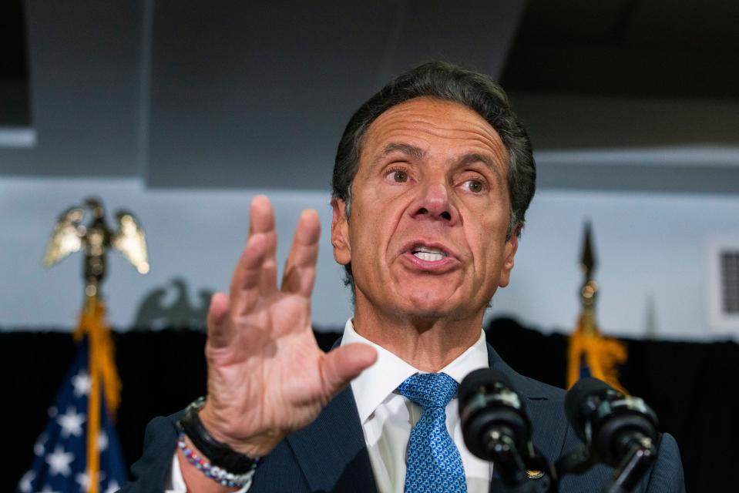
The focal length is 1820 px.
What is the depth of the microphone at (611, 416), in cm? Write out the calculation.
Edges: (567, 417), (657, 417)
Physical span across the line of sight ≈ 5.9 cm
Span in the image = 657 - 567 = 90 px
Distance = focal length * physical span / span in the image = 1820 * 5.9 / 90 = 119.3 cm
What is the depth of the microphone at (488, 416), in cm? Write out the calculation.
Edges: (488, 368), (488, 461)
Physical span across the line of sight ≈ 6.1 cm
Span in the image = 461 - 368 = 93 px
Distance = focal length * physical span / span in the image = 1820 * 6.1 / 93 = 119.4 cm
